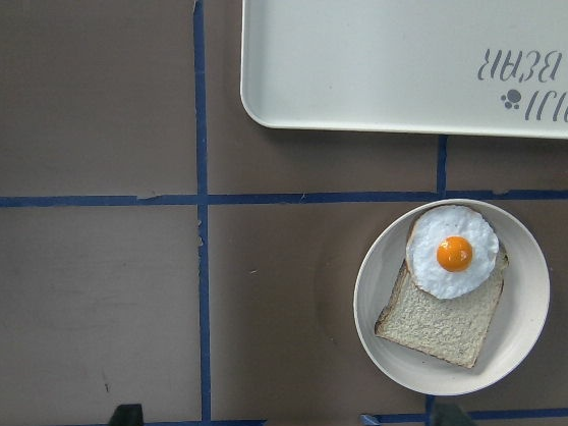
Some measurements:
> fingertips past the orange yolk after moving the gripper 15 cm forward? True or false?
false
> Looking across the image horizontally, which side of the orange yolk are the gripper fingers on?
left
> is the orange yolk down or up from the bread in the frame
up
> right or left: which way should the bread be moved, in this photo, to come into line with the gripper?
left
